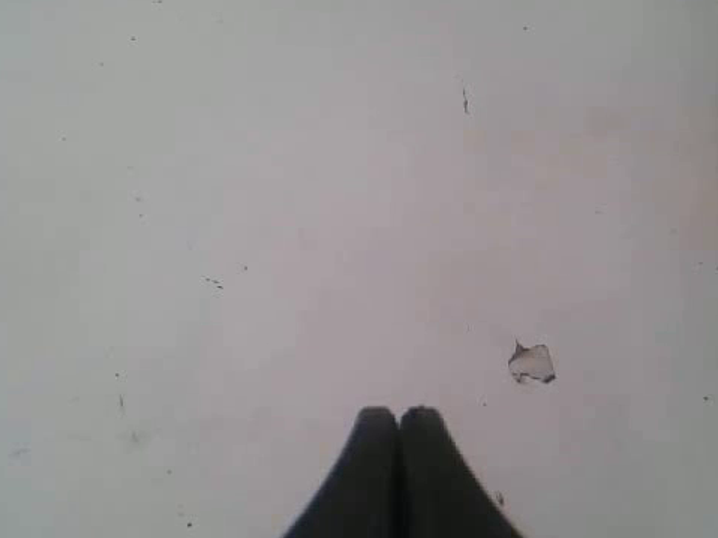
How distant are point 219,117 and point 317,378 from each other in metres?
0.188

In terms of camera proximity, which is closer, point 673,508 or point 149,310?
point 673,508

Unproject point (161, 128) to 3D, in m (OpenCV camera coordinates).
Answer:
(-0.106, -0.076, 0.402)

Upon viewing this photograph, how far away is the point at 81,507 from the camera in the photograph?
0.245 m

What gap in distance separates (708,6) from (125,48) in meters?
0.509

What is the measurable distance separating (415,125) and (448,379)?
191mm

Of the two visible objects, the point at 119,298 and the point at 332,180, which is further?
the point at 332,180

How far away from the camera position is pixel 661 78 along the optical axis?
53.4 cm

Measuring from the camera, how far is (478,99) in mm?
474

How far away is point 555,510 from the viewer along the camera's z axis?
0.266 m

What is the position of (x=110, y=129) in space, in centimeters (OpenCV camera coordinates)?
(-13.0, -7.3, 39.3)

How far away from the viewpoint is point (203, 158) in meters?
0.388

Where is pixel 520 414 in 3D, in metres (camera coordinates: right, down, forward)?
(0.065, 0.059, 0.296)

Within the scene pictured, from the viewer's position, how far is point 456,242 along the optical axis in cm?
36.8

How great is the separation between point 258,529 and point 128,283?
0.124 m

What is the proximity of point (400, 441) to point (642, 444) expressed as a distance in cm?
22.5

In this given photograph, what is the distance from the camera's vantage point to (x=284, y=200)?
0.372 meters

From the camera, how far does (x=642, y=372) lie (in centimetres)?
32.3

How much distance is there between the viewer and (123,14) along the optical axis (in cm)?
48.7

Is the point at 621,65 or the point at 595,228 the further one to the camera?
the point at 621,65

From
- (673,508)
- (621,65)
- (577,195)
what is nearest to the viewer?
(673,508)

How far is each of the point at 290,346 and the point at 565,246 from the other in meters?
0.160

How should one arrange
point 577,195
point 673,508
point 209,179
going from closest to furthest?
point 673,508, point 209,179, point 577,195
